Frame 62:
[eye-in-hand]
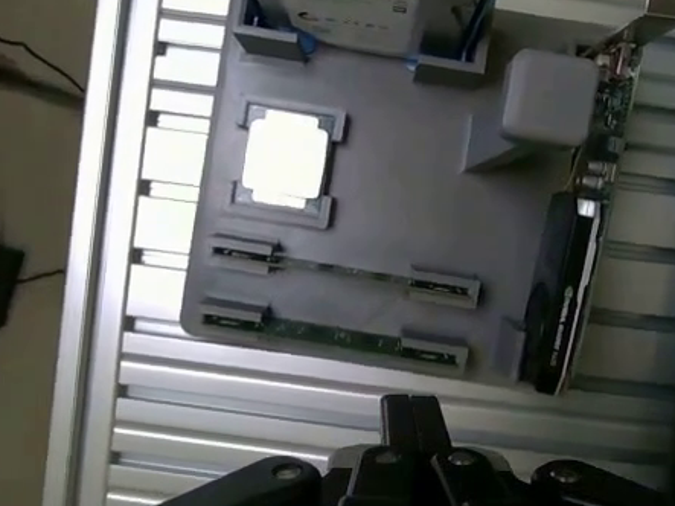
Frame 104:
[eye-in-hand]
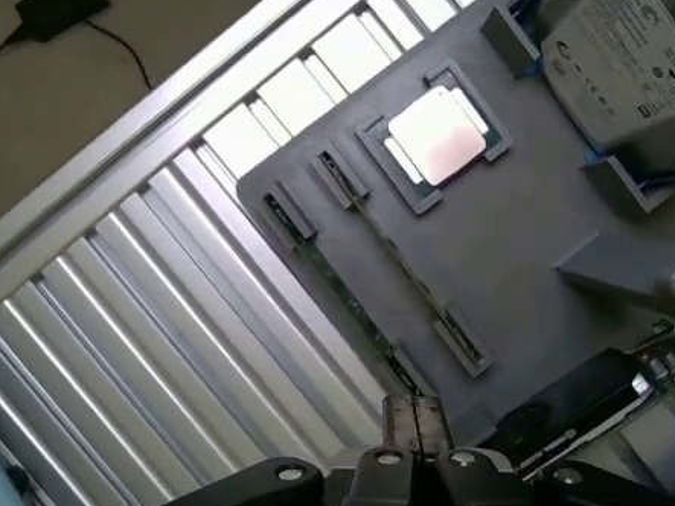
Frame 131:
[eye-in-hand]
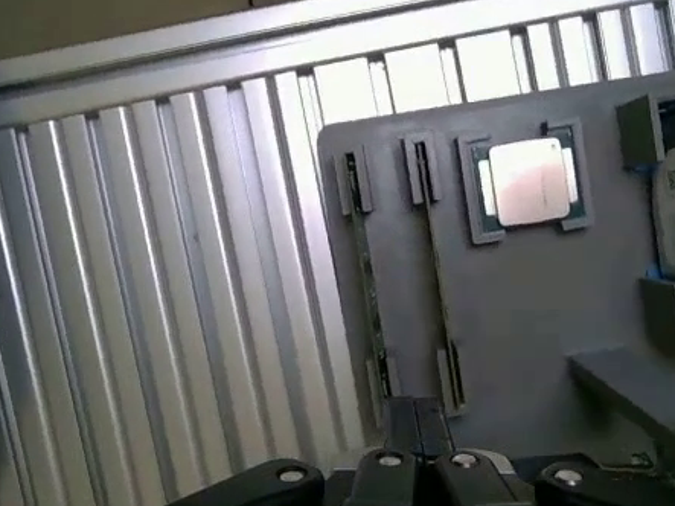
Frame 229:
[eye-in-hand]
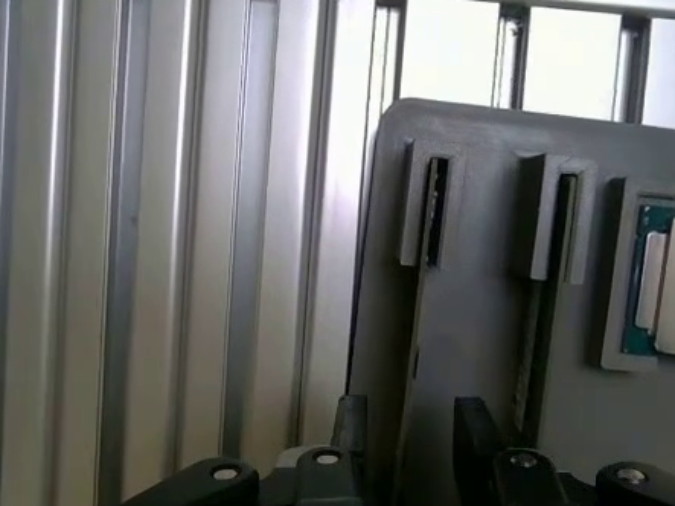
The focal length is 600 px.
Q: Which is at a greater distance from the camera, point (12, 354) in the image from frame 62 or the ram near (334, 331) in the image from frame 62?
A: point (12, 354) in the image from frame 62
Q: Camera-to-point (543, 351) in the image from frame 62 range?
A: 26.7 centimetres
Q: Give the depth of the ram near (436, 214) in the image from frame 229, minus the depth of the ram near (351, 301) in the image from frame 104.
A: -16.0 centimetres
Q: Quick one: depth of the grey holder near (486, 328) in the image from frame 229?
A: 18.8 centimetres
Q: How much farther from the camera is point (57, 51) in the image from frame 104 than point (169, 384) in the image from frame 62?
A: 84.4 centimetres
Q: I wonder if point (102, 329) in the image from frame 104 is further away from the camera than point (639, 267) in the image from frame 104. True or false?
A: true
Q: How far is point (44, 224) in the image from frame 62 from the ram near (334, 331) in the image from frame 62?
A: 106.5 centimetres
